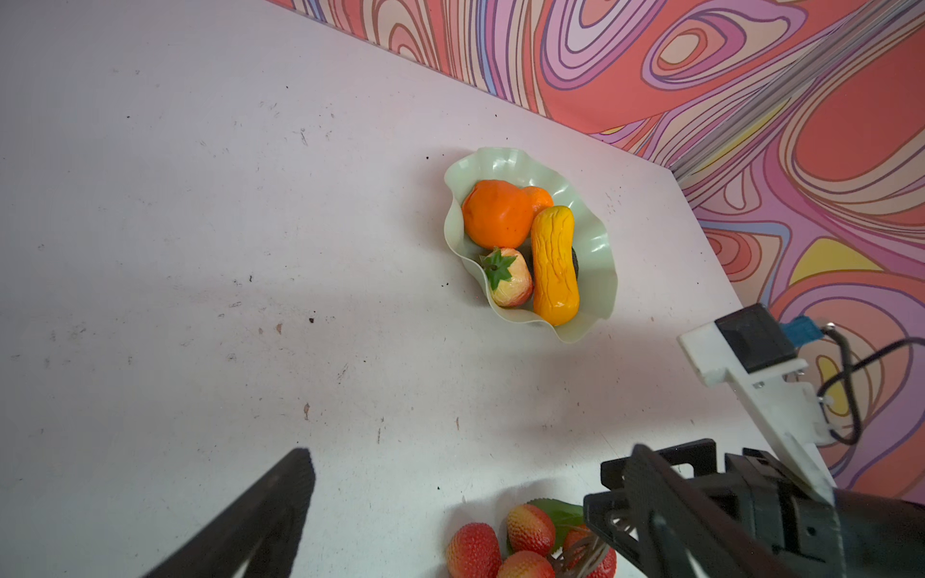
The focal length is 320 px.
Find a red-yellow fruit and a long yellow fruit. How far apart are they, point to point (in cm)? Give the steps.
Red-yellow fruit: at (531, 528), depth ≈ 24.1 cm
Long yellow fruit: at (554, 223), depth ≈ 33.4 cm
Difference in the image plane ≈ 23.2 cm
Depth difference = 33.4 - 24.1 = 9.3 cm
Distance = √(difference in the image plane² + depth difference²) = √(23.2² + 9.3²) = 25.0 cm
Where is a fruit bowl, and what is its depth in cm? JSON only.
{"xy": [508, 165], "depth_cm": 38.7}
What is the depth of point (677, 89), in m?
0.660
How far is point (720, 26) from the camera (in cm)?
57.1
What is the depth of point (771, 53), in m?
0.626
